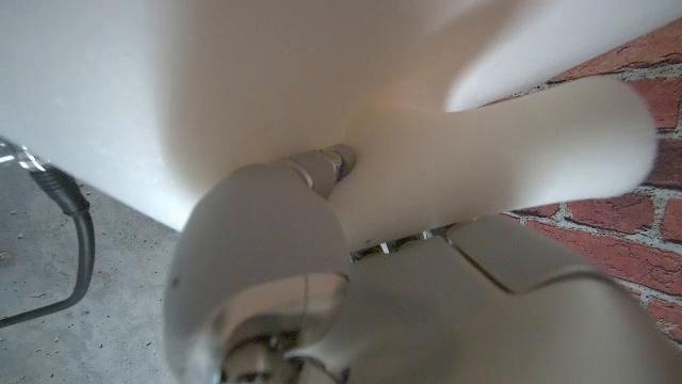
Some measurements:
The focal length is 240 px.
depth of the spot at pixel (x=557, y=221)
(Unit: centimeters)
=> About 41.1 centimeters.
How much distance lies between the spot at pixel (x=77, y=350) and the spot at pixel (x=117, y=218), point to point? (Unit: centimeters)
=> About 26.7 centimeters.
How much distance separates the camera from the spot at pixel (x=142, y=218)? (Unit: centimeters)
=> About 51.1 centimeters.
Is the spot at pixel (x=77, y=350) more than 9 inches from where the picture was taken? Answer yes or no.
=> Yes.
